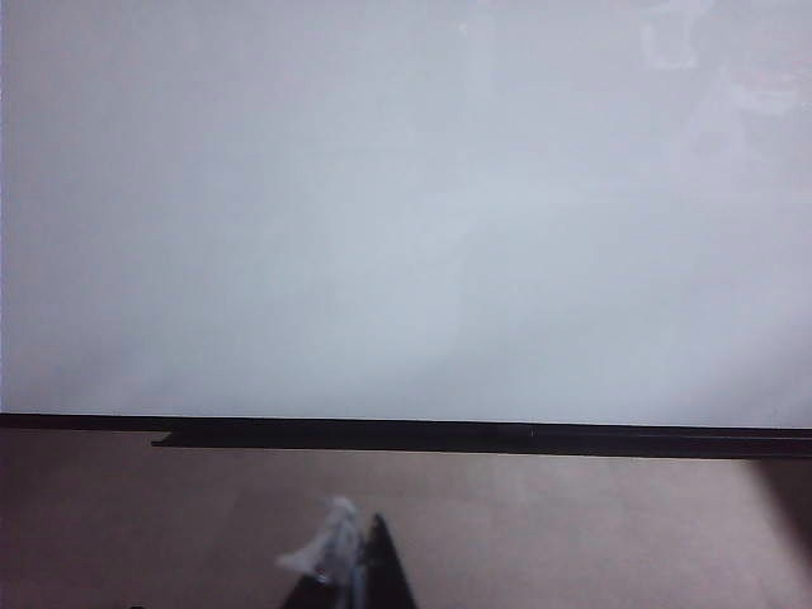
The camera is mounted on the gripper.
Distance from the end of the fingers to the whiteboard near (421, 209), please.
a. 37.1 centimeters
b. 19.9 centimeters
a.
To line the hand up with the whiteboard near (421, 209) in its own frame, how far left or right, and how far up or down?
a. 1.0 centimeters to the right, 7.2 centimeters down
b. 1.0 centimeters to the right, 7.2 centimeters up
a.
